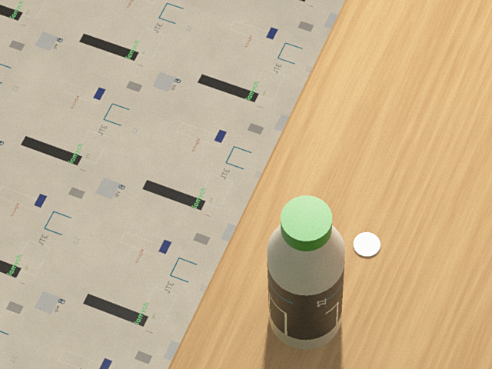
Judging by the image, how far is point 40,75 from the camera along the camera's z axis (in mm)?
2005

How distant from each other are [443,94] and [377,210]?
4.09 inches

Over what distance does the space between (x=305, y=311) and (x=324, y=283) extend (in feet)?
0.118

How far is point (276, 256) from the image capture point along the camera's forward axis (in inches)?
38.68

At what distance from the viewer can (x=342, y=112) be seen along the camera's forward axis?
1151mm

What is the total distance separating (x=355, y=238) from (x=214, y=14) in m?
0.980

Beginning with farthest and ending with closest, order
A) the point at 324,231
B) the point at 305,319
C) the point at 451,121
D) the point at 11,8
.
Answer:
the point at 11,8, the point at 451,121, the point at 305,319, the point at 324,231

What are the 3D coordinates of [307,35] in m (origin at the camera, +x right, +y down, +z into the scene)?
(0.076, -0.182, 2.023)

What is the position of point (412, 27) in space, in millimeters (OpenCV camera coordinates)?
(119, -113, 1185)

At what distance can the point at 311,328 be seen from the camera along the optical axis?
1037mm

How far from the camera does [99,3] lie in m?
2.055

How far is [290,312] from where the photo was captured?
3.348 feet

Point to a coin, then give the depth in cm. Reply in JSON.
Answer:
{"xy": [367, 244], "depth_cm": 109.8}

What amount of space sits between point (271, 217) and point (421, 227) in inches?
3.95

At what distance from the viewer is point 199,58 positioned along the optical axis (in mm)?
2011

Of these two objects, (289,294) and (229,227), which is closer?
(289,294)

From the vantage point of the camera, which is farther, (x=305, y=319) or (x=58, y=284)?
(x=58, y=284)

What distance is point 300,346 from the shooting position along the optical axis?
1060mm
